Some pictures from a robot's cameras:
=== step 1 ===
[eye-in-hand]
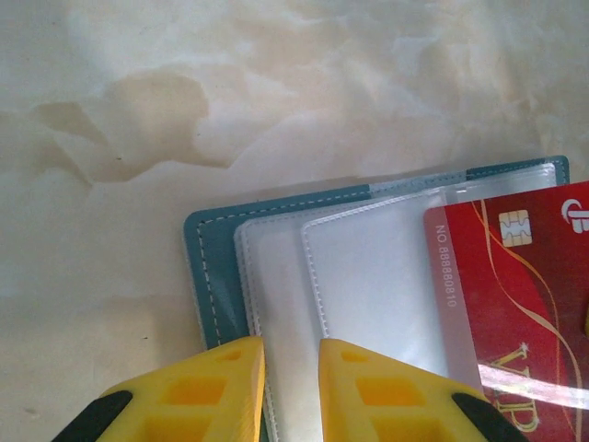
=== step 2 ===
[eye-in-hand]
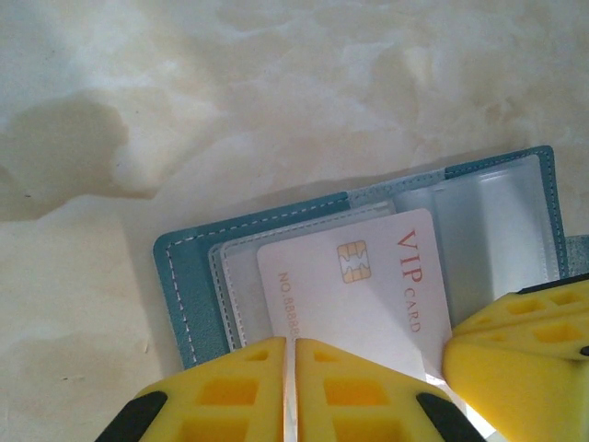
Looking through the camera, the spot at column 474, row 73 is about 0.139 m away.
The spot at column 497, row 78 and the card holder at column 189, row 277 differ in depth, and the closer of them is the card holder at column 189, row 277.
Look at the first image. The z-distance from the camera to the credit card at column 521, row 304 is 0.113 m.
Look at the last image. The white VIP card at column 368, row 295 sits 0.103 m from the camera.
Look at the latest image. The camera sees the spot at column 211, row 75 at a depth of 0.101 m.
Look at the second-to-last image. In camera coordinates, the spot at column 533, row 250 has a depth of 0.110 m.
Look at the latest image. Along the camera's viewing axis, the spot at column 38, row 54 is 0.085 m out.
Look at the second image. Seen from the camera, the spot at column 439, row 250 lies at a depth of 0.121 m.
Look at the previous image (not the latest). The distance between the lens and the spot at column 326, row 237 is 0.108 m.
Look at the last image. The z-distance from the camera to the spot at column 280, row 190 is 0.110 m.
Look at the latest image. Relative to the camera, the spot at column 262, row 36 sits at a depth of 0.106 m.
